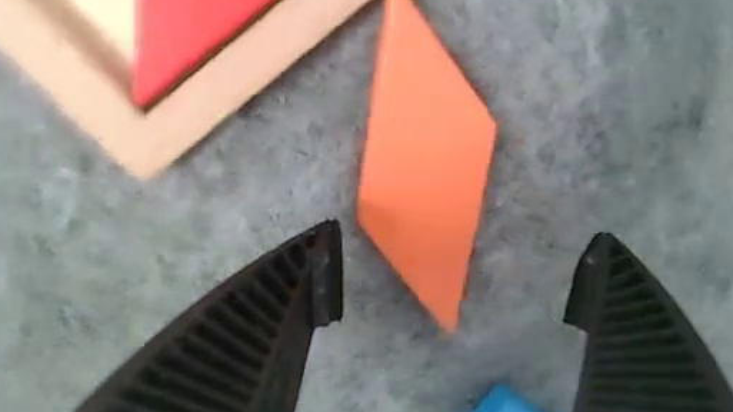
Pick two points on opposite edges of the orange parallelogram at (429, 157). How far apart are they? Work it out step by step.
Actual size ≈ 2.7 cm
Edge pixels: (364, 149), (490, 166)
Size in pixels = sqrt((490 - 364)^2 + (166 - 149)^2) = 127 px
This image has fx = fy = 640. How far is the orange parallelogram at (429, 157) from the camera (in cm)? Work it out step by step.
Depth = focal length * actual size / size in pixels = 640 * 2.7 / 127 = 13.6 cm
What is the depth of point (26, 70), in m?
0.116
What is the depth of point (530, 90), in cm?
14.0
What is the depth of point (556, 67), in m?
0.140
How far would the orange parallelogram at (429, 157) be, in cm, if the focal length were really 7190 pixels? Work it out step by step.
Depth = focal length * actual size / size in pixels = 7190 * 2.7 / 127 = 152.9 cm
